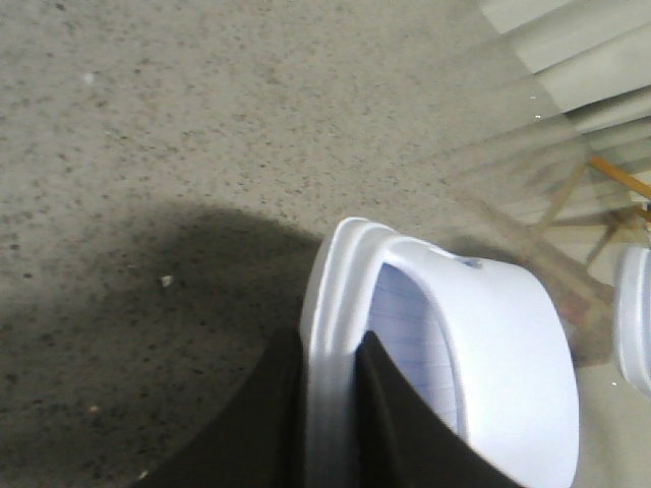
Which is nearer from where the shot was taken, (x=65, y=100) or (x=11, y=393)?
(x=11, y=393)

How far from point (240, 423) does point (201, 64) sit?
179mm

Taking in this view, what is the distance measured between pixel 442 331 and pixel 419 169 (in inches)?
9.64

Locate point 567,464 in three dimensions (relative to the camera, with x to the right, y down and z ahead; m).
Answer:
(0.074, 0.074, 0.156)

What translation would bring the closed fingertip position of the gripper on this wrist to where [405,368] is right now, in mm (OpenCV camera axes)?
(28, 17, 59)

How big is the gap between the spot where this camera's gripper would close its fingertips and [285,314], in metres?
0.11

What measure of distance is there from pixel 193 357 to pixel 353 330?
9.8 centimetres

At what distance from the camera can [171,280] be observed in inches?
7.19

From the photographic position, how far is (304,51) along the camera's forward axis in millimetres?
283

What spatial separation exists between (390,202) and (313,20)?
120mm

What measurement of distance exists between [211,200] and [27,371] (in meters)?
0.09

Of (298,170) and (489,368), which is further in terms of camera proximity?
(298,170)

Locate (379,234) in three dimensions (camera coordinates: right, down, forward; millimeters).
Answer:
(15, 3, 137)

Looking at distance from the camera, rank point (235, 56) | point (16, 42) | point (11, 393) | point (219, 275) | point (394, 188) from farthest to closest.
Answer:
1. point (394, 188)
2. point (235, 56)
3. point (219, 275)
4. point (16, 42)
5. point (11, 393)

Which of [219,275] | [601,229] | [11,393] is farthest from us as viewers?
[601,229]

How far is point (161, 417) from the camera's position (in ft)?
0.55

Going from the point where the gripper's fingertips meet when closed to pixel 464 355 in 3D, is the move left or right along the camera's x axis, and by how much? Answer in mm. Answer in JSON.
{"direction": "right", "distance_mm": 38}

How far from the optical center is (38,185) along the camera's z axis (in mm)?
154

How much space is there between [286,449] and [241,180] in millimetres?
155

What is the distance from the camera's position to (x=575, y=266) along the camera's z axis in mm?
698

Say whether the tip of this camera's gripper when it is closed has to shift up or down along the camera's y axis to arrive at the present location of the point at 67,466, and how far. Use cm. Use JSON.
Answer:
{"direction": "down", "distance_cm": 3.6}

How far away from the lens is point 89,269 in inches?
6.32

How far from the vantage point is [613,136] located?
3.251 feet

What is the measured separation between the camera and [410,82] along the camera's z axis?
1.279ft

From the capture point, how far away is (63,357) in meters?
0.15

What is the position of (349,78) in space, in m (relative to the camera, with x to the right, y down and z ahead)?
(0.015, -0.091, 0.316)
